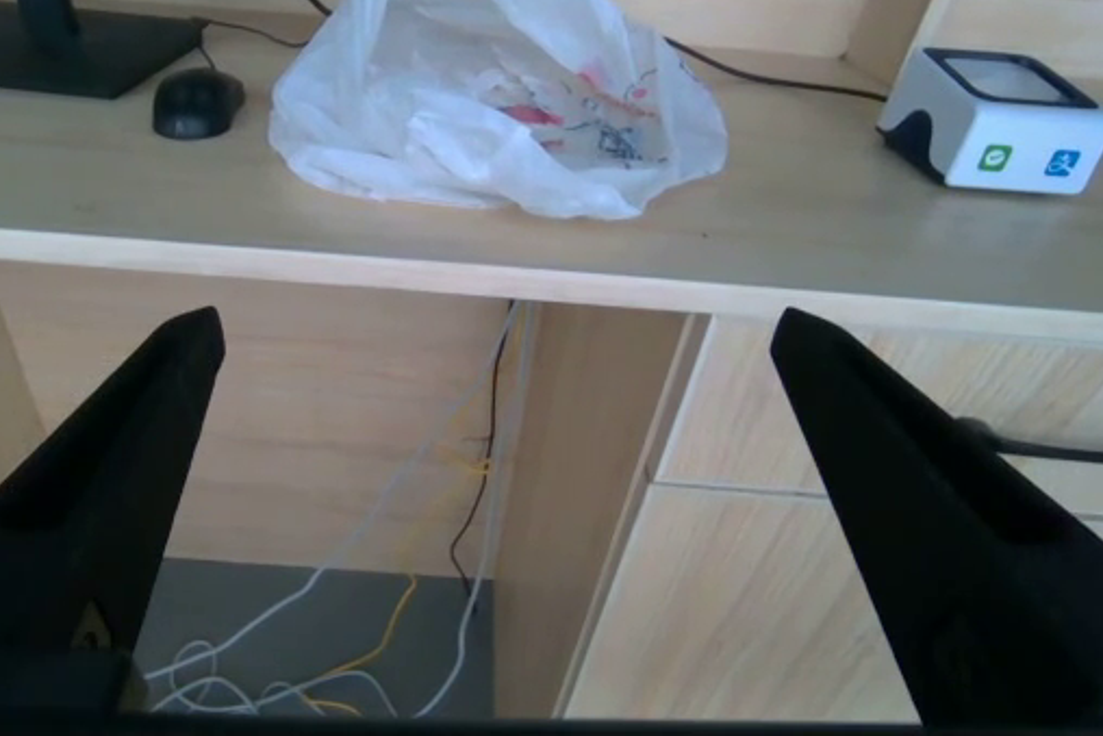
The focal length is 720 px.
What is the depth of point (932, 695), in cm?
8.8
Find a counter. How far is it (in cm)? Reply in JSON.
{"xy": [474, 255], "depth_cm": 37.2}
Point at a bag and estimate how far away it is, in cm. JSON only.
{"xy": [496, 85], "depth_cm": 58.1}
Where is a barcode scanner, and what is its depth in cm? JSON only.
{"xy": [1006, 131], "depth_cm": 47.4}
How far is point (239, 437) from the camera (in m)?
1.124
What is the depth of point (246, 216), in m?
0.392
